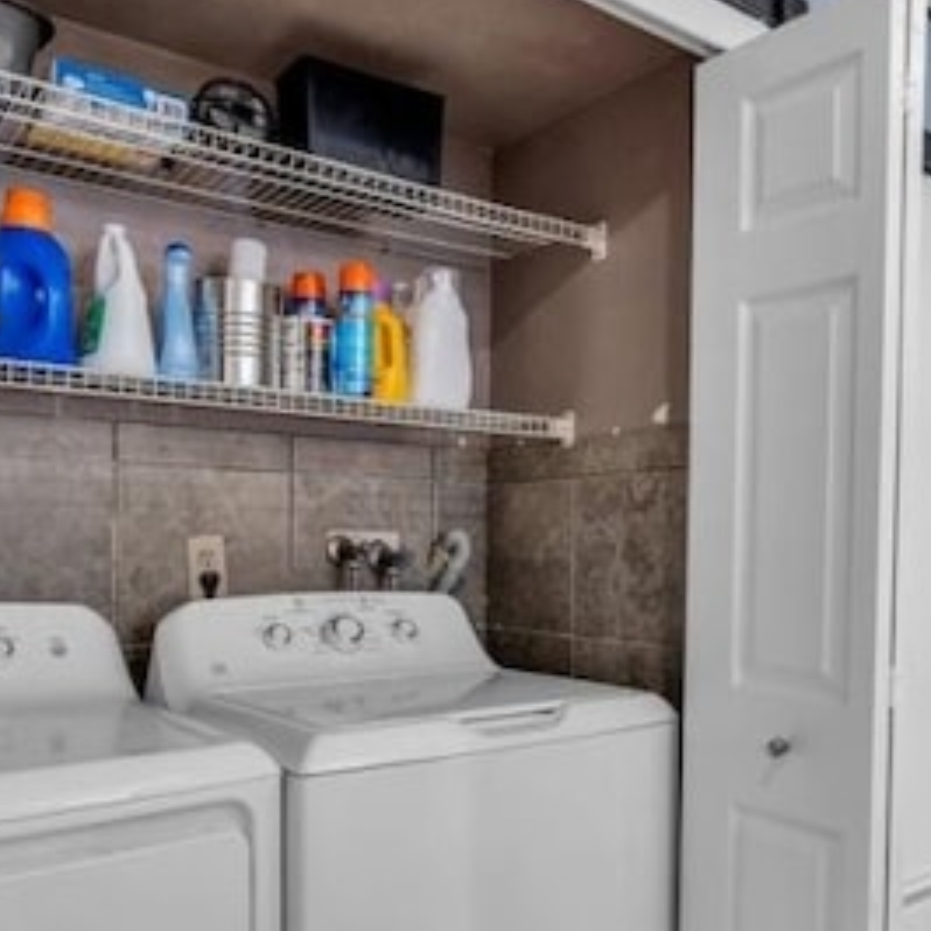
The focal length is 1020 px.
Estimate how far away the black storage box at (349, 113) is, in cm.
177.4
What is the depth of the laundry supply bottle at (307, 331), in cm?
180.0
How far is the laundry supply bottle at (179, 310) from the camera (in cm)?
169.5
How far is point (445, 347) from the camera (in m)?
1.952
